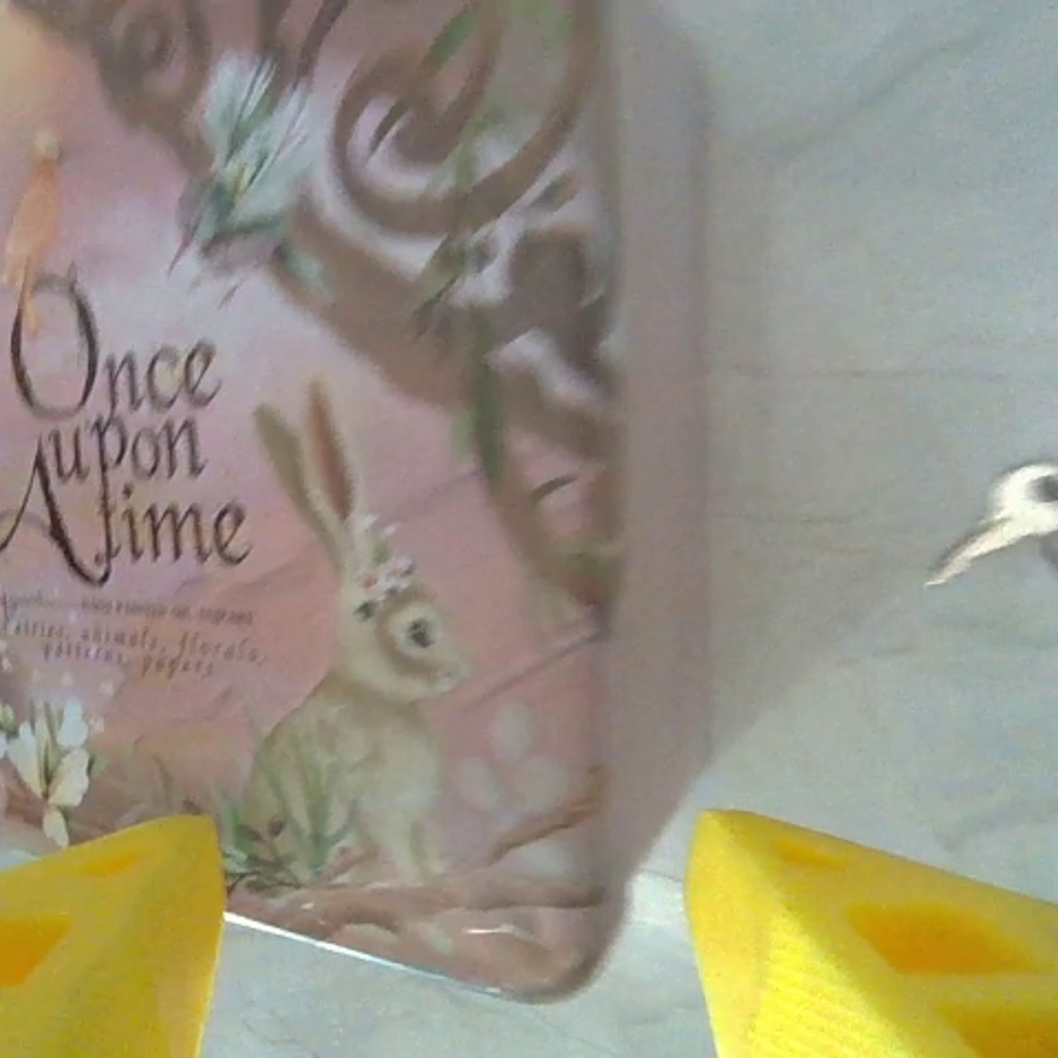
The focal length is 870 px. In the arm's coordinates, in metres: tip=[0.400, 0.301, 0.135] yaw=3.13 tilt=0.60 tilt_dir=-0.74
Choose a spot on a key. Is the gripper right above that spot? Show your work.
Key: pixel (1037, 497)
Where the gripper would land: (564, 758)
Offset right in the picture ≈ 0.066 m
Offset up in the picture ≈ 0.035 m
Picture right, in the arm's axes = (cos(yaw), sin(yaw)) = (cos(3.13), sin(3.13)) = (-1.000, 0.012)
Picture up, in the arm's axes = (-sin(yaw), cos(yaw)) = (-0.012, -1.000)
Move = offset right × picture right + offset up × picture up = 0.066 × (-1.000, 0.012) + 0.035 × (-0.012, -1.000) = (-0.066, -0.034) m
New position = tip + move = (0.400, 0.301) + (-0.066, -0.034) = (0.334, 0.267) m
Distance to move = √((-0.066)² + (-0.034)²) = 0.074 m
Lined up (within 0.02 m)? 0.074 ≥ 0.02, so no
